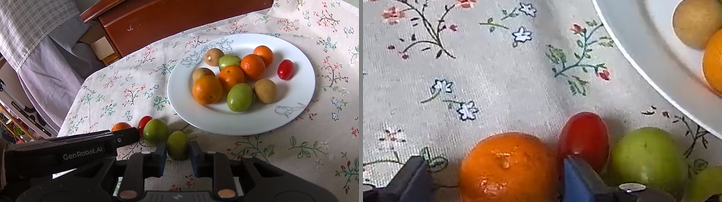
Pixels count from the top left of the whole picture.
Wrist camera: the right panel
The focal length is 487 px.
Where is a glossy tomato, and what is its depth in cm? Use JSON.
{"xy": [585, 143], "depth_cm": 17.4}
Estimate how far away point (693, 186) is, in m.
0.167
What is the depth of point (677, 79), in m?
0.208
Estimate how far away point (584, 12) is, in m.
0.247
